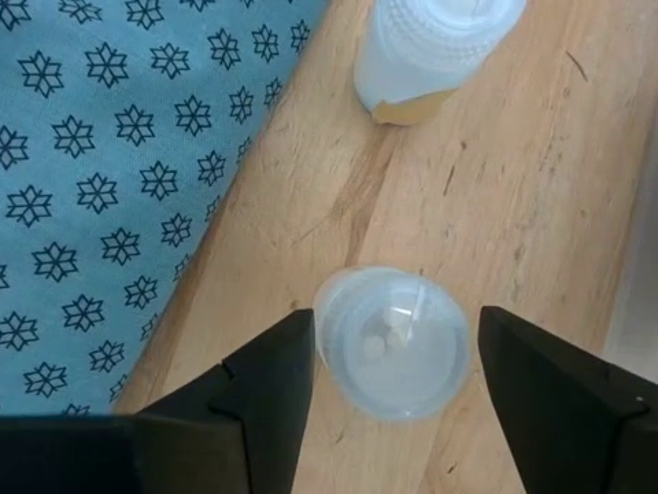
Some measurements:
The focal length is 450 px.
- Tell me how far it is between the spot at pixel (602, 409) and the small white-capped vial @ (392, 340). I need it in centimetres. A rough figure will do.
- 4 cm
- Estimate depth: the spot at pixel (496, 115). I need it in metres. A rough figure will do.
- 0.16 m
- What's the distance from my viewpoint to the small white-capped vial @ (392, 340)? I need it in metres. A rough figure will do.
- 0.09 m
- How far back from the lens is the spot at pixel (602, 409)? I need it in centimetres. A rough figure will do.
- 6 cm
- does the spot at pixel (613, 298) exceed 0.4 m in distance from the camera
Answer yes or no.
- no
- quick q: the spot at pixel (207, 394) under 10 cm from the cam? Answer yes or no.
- yes
